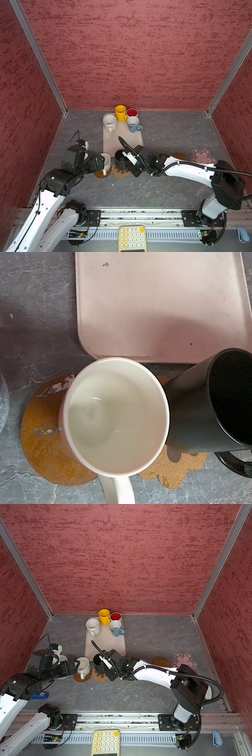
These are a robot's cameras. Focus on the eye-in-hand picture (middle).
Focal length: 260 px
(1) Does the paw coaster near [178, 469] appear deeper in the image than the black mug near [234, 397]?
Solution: Yes
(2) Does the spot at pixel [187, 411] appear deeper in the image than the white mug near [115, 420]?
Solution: No
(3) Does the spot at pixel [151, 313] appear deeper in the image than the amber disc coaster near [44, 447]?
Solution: Yes
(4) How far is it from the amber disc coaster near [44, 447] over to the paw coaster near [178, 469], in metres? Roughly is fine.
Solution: 0.16 m
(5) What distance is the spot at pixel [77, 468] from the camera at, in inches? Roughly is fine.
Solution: 11 in
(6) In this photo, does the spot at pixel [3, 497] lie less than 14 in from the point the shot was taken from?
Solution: Yes
